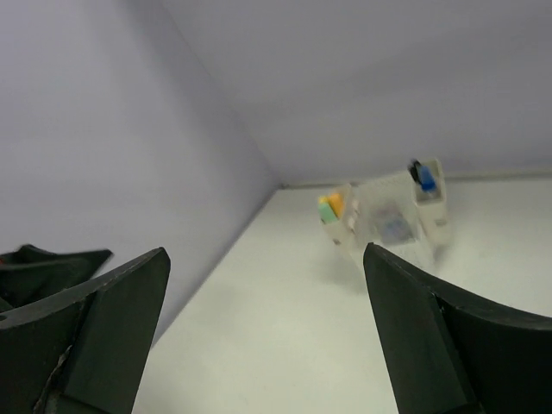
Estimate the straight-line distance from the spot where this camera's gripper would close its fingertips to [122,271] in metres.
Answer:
0.060

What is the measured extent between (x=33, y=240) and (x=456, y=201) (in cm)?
85.5

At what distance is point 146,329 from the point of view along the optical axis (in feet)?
0.402

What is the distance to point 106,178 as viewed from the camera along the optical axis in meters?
0.773

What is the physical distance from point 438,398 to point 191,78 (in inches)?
37.52

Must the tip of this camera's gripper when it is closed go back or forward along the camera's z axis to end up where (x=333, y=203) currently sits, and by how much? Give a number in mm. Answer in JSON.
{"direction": "forward", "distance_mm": 474}

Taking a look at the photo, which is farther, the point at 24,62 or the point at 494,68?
the point at 24,62

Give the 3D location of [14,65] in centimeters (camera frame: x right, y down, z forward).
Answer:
(-50.9, -27.7, 65.1)

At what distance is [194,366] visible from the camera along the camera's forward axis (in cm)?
69.3

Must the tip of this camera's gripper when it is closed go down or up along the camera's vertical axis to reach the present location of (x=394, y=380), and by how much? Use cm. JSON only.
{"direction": "down", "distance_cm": 3.8}

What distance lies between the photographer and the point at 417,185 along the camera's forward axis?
21.57 inches

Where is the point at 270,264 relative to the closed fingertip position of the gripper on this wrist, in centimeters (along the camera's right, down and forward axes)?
(-1.2, 11.4, 67.7)

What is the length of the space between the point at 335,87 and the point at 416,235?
393 mm

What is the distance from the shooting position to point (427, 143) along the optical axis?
757 mm

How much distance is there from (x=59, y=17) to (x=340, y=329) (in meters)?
0.832

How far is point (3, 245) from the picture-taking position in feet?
2.123

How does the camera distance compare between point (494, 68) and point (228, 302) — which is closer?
point (494, 68)

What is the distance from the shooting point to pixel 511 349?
5.5 cm

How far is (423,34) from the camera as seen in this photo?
23.77 inches

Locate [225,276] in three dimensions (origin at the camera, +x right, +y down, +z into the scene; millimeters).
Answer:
(-135, 173, 881)

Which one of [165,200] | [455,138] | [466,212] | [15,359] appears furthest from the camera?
[165,200]

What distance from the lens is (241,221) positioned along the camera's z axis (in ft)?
3.400

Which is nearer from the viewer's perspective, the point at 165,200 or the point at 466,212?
the point at 466,212

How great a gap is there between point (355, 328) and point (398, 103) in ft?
1.553

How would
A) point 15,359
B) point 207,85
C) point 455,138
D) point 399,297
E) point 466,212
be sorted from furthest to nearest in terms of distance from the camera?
point 207,85 → point 455,138 → point 466,212 → point 399,297 → point 15,359

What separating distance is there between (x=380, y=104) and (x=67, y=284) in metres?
0.677

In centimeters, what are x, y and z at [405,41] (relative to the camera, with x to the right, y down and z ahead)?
(23.9, -31.2, 63.0)
